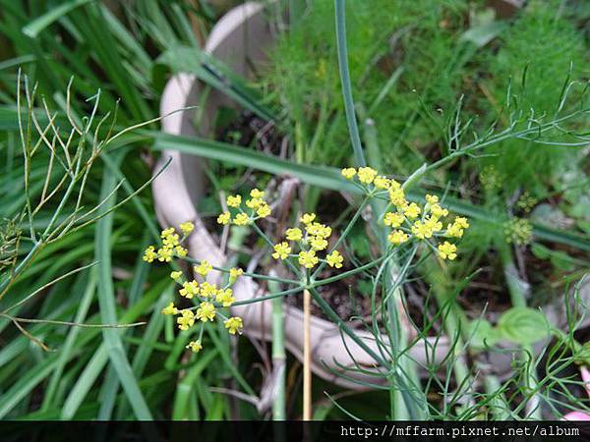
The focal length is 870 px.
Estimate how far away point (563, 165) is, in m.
0.358
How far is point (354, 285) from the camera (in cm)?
36.4
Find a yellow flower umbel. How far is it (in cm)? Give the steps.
Pixel: (406, 214)
Opposite edges: (341, 171), (455, 246)
Apparent span = sqrt((455 - 341)^2 + (246 - 171)^2) = 136 px
Physical span ≈ 3.4 cm
Depth = focal length * physical span / apparent span = 870 * 3.4 / 136 = 21.8 cm
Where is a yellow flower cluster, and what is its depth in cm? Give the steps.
Pixel: (196, 288)
Opposite edges: (163, 230), (232, 334)
Apparent span = sqrt((232 - 163)^2 + (334 - 230)^2) = 125 px
Physical span ≈ 3.1 cm
Depth = focal length * physical span / apparent span = 870 * 3.1 / 125 = 21.6 cm
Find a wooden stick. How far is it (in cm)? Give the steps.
Pixel: (307, 357)
Opposite edges: (306, 290), (307, 419)
Apparent span = sqrt((307 - 306)^2 + (419 - 290)^2) = 129 px
Physical span ≈ 4.6 cm
Depth = focal length * physical span / apparent span = 870 * 4.6 / 129 = 31.0 cm
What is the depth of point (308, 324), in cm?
31.9
